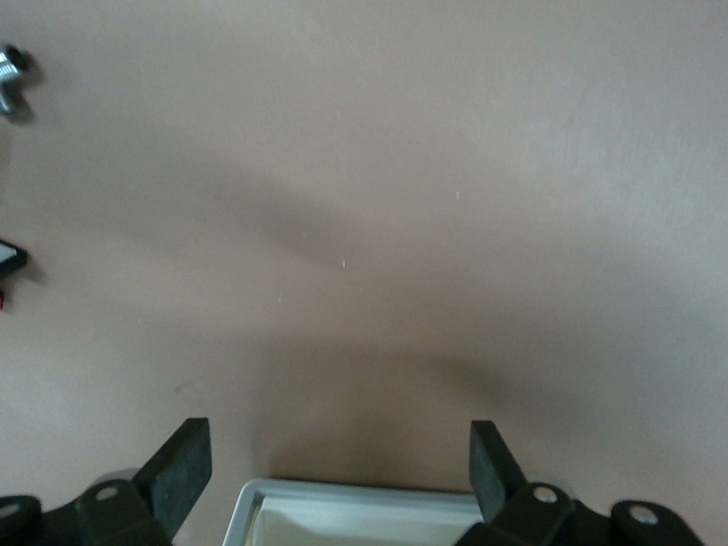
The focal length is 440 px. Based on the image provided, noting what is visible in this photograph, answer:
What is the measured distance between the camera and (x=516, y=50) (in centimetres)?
27.3

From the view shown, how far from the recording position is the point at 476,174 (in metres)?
0.30

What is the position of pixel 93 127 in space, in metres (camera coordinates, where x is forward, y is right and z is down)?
(0.305, -0.191, -0.105)

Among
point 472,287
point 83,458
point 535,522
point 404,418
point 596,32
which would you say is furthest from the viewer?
point 83,458

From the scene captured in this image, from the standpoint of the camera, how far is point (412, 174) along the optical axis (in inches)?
11.99

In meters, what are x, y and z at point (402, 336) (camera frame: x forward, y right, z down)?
(0.351, 0.027, 0.046)

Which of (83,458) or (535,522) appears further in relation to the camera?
(83,458)

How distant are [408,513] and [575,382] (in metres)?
0.18

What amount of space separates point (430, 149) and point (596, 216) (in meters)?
0.13

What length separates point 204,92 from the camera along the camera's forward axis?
11.53 inches

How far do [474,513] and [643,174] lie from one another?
311mm

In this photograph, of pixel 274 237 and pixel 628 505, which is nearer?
pixel 628 505

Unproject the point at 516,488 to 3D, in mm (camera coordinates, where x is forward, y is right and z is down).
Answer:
(114, 39, 55)

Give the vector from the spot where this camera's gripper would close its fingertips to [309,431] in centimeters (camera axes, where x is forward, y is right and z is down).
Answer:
(22.7, -4.1, 7.4)

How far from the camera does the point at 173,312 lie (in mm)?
355

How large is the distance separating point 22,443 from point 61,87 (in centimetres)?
33.2

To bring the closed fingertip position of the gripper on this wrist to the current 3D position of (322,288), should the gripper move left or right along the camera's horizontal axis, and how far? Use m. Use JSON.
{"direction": "left", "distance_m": 0.024}

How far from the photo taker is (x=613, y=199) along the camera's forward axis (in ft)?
0.99

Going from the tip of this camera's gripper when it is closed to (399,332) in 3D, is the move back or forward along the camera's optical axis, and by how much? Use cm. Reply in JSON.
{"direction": "forward", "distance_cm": 18.6}

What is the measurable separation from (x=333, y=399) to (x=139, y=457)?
0.20 metres

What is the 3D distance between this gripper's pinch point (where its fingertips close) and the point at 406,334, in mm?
191

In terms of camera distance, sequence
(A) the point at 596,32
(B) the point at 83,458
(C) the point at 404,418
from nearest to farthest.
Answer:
(A) the point at 596,32, (C) the point at 404,418, (B) the point at 83,458

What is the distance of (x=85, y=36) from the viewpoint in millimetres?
284

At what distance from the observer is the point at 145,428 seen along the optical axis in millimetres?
400

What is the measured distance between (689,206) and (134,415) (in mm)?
476

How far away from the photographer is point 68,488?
1.419 ft

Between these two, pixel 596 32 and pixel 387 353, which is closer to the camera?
pixel 596 32
